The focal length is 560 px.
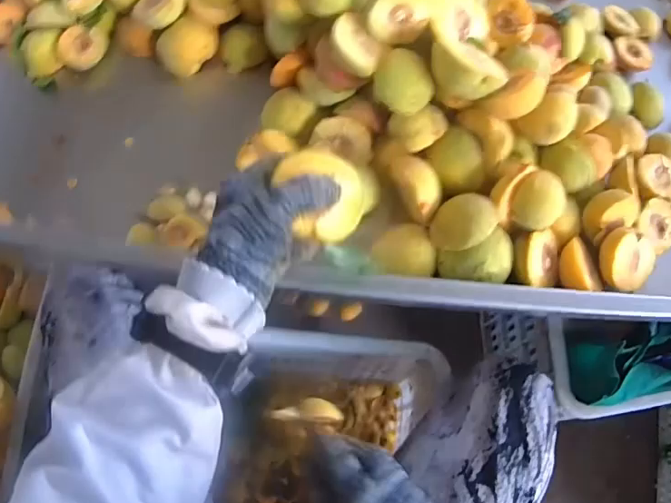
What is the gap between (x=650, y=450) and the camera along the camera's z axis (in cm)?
86.2

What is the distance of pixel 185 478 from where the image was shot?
1.069 feet

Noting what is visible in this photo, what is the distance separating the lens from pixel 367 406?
31.30 inches

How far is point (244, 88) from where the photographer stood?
1.975 ft

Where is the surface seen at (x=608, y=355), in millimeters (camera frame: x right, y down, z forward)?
(324, 131, 607)

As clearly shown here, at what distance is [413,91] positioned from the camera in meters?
0.498

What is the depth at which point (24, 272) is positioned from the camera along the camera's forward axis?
70.3 centimetres

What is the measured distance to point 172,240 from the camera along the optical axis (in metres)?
0.513

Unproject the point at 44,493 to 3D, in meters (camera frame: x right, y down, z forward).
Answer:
(-0.167, 0.141, 0.268)

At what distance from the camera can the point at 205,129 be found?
0.574 metres

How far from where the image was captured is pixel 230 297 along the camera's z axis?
36.2cm
